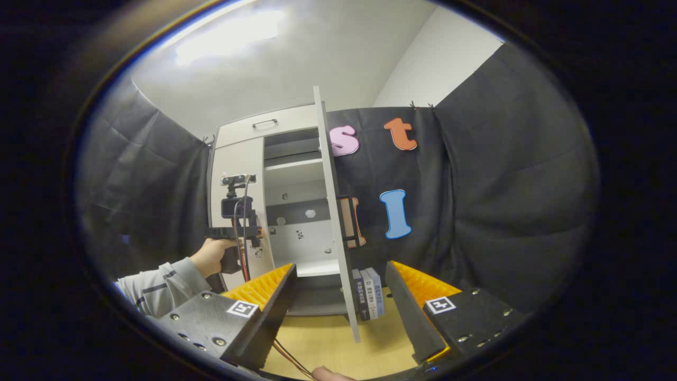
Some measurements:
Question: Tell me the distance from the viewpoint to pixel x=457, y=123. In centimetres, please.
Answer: 79.8 cm.

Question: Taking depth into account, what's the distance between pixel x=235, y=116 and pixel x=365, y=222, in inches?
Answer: 99.8 in.

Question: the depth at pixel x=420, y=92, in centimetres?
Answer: 118.7 cm.

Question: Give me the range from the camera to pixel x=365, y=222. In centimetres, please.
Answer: 95.8 cm.

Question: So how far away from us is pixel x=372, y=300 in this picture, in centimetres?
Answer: 57.6 cm.

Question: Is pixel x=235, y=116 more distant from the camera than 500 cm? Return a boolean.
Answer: False

